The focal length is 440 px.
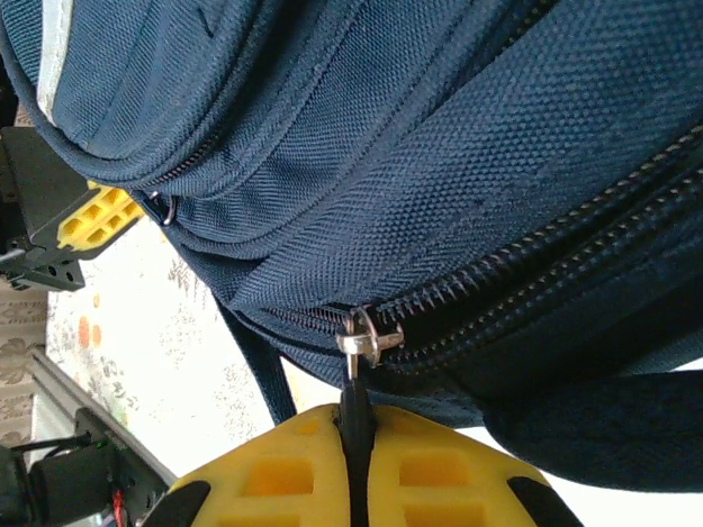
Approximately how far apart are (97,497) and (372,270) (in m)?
0.465

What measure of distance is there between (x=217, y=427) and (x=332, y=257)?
294mm

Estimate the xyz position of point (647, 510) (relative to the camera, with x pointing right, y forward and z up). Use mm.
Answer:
(102, 149, -85)

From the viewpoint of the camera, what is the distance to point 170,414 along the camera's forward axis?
0.373 metres

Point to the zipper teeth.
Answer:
(532,292)

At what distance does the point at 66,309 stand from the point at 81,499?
0.247m

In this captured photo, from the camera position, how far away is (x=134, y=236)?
415 mm

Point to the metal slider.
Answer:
[369, 337]

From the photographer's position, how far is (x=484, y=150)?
0.057 m

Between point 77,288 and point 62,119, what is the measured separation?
0.190 meters

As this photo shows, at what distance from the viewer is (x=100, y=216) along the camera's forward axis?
0.225 m

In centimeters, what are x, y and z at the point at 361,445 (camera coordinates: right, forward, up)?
(0.2, 7.1, -3.0)

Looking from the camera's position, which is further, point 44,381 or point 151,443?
point 44,381

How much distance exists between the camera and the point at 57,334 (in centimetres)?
57.4

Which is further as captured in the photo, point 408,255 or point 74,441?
point 74,441

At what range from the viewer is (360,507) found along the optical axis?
65 millimetres

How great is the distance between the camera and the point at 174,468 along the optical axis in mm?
369

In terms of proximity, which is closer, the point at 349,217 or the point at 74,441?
the point at 349,217

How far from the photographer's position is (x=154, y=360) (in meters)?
0.391
